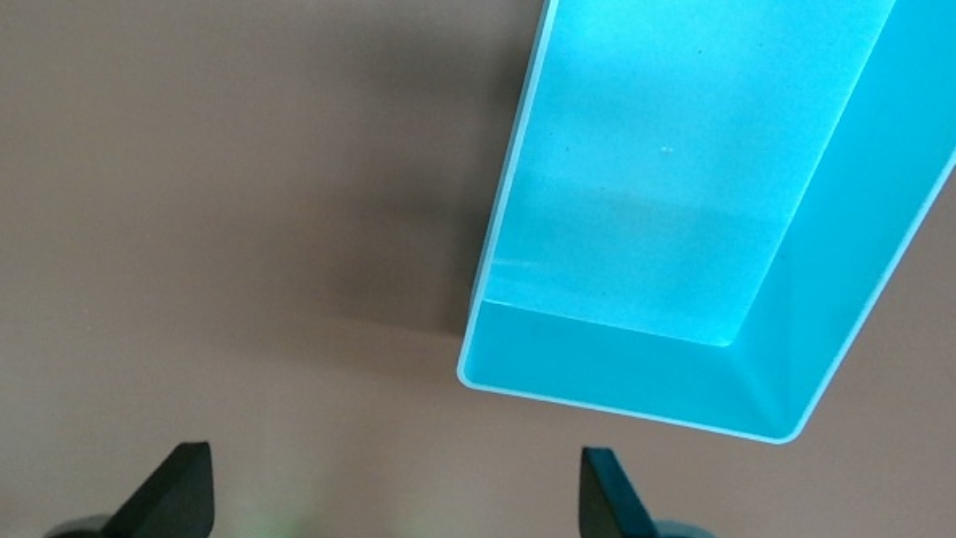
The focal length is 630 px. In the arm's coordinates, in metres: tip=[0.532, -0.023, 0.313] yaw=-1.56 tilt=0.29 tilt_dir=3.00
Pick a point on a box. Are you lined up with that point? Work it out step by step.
Box: pixel (867, 249)
Where the gripper would land: (442, 147)
Gap right in the picture: about 0.270 m
Gap up in the picture: about -0.045 m
Picture right, in the arm's axes = (cos(yaw), sin(yaw)) = (cos(-1.56), sin(-1.56)) = (0.011, -1.000)
Picture up, in the arm's axes = (-sin(yaw), cos(yaw)) = (1.000, 0.011)
Move = gap right * picture right + gap up * picture up = 0.270 * (0.011, -1.000) + (-0.045) * (1.000, 0.011) = (-0.042, -0.270) m
Goal = tip + move = (0.532, -0.023) + (-0.042, -0.270) = (0.490, -0.293) m
Distance to move = sqrt((-0.042)^2 + (-0.270)^2) = 0.273 m
Lined up (within 0.02 m)? 0.273 >= 0.02, so no
